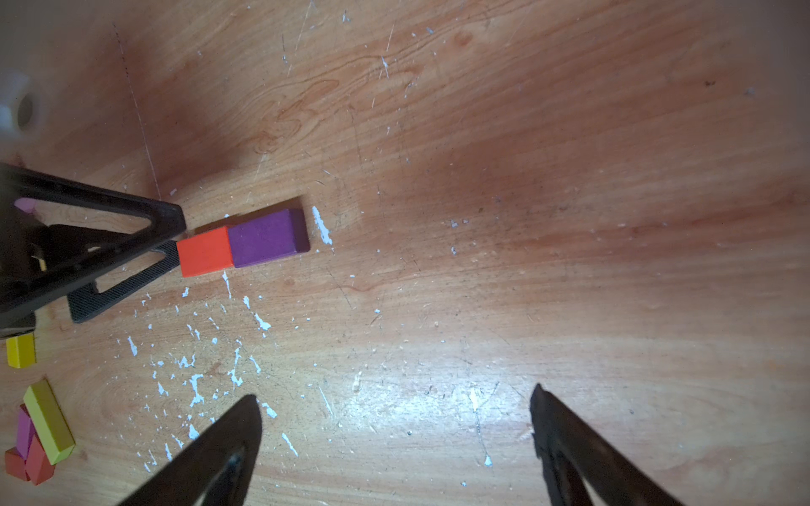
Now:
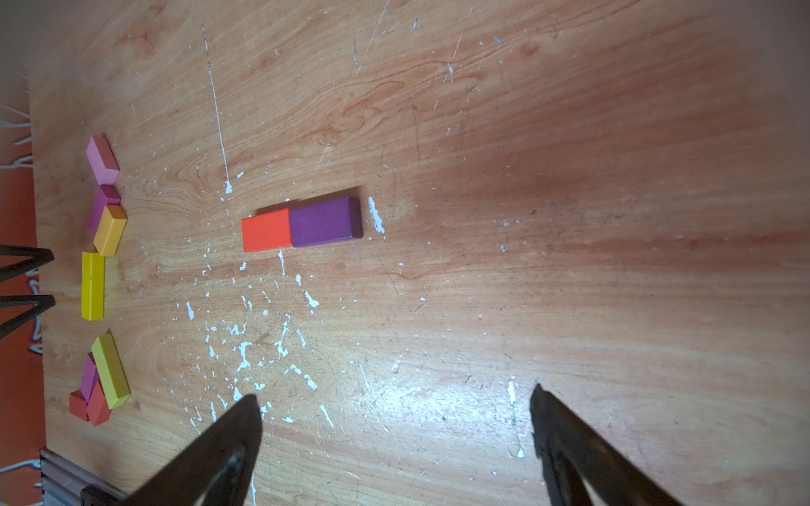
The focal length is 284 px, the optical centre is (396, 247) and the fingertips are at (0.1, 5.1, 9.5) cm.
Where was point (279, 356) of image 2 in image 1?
[234, 386]
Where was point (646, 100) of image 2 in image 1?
[581, 87]
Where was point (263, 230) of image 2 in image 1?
[202, 251]
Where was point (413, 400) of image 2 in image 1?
[376, 418]
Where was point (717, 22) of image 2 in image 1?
[641, 4]
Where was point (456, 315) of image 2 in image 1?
[413, 324]
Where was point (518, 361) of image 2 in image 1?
[478, 366]
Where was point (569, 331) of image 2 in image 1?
[524, 331]
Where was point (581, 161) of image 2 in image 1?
[522, 154]
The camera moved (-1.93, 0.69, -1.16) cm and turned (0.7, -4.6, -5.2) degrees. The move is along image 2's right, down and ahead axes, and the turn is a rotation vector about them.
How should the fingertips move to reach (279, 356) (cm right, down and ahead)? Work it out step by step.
Same point in image 1: (234, 386)
Lens distortion: small
With the camera's turn undone = (234, 386) rotated by (-0.7, 4.6, 5.2) degrees = (251, 371)
Parallax in x = 251 - 279 = -28 px
Pixels from centre = 251 - 396 = -145 px
Depth = (focal length * move right - pixels from centre * move ahead) / parallax = (284 * (-1.93) - (-145) * (-1.16)) / (-28) = (-548.12 - 168.2) / (-28) = -716.32 / (-28) = 25.6 cm
Right of the camera: about -10.5 cm
Down from the camera: about 9.2 cm
Offset = (right, down, depth) - fingertips = (-10.5, 9.2, 25.6) - (0.1, 5.1, 9.5) = (-10.6, 4.1, 16.1) cm
If I closed now, would that point be between the fingertips? no
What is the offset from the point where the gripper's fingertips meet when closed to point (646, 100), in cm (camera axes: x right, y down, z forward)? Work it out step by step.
Same point in image 1: (581, 87)
Lens distortion: small, but non-square pixels can throw off triangulation
Estimated depth: about 14.3 cm
Right of the camera: about 12.7 cm
Down from the camera: about -6.9 cm
Offset = (right, down, depth) - fingertips = (12.7, -6.9, 14.3) - (0.1, 5.1, 9.5) = (12.6, -12.0, 4.8) cm
If I closed now, would that point be between the fingertips? no
